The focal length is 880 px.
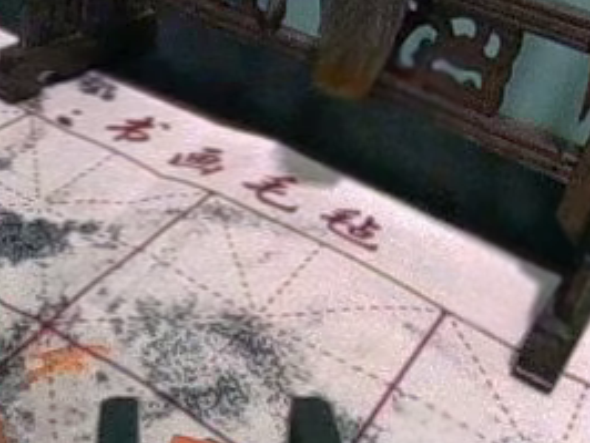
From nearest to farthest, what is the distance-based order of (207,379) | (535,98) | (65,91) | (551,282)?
1. (207,379)
2. (551,282)
3. (65,91)
4. (535,98)

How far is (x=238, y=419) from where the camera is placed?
0.27 m

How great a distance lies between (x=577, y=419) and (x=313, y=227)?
0.371 feet

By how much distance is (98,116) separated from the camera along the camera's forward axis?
0.39 metres

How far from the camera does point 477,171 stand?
15.79 inches

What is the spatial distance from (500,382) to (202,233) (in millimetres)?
115

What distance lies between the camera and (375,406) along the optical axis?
0.28 m

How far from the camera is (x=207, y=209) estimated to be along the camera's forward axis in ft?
1.12

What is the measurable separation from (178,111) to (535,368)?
19.4 centimetres

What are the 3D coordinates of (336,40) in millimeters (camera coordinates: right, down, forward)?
(14, -64, 307)

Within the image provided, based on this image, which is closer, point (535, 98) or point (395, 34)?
point (395, 34)

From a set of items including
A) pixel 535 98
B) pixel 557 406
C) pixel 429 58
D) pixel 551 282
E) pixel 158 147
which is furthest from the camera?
pixel 535 98

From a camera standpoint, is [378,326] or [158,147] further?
[158,147]

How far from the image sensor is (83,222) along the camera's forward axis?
1.069ft

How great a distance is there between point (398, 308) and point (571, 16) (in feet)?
0.37

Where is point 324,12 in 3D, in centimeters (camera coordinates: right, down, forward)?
(1.0, -7.3, 30.5)

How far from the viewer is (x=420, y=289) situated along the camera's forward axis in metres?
0.33

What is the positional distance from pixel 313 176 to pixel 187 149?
0.184 feet

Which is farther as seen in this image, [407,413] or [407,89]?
[407,89]

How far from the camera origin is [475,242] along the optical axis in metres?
0.36

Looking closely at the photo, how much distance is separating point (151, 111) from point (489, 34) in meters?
0.16

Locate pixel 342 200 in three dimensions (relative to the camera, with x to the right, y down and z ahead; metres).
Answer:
(0.019, -0.009, 0.364)

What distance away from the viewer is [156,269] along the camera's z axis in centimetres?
30.8
